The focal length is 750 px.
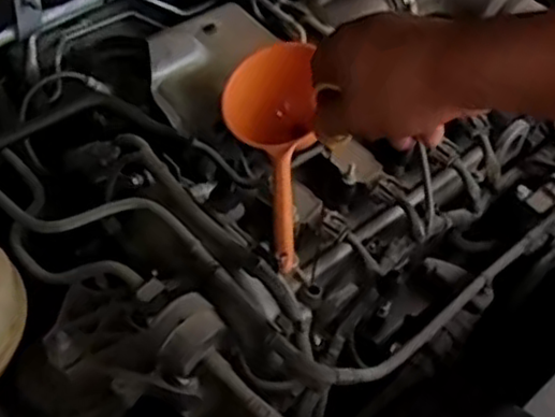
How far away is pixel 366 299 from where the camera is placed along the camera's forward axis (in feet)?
2.162

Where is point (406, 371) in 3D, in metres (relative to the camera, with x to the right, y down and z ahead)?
(0.112, 0.142, 0.649)

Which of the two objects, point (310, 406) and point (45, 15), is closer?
point (310, 406)

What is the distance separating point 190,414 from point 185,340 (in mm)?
123

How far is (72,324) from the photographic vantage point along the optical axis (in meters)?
0.629

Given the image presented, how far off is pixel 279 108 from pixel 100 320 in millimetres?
259

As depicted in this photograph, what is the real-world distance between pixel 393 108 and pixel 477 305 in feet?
1.032

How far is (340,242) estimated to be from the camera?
0.656 metres

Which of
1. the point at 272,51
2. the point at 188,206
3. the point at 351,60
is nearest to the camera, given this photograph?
the point at 351,60

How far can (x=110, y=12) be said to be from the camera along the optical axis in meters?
1.032

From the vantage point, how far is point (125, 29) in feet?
3.486

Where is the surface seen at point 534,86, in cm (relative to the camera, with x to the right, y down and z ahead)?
(11.9, -5.7, 34.4)

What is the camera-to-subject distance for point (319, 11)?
808mm

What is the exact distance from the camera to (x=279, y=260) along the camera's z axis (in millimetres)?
614

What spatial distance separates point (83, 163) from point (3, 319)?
0.619ft

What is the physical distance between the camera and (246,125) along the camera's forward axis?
2.200 feet

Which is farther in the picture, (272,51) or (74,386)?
(272,51)

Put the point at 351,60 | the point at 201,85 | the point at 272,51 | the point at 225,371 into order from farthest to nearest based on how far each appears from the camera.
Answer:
the point at 201,85, the point at 272,51, the point at 225,371, the point at 351,60

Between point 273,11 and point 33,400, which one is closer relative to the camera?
point 33,400

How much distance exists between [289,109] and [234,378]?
0.923 feet

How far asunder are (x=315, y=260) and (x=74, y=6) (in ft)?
1.501

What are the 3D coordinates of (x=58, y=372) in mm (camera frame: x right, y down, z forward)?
(-177, 132, 607)

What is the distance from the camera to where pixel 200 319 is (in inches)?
21.87
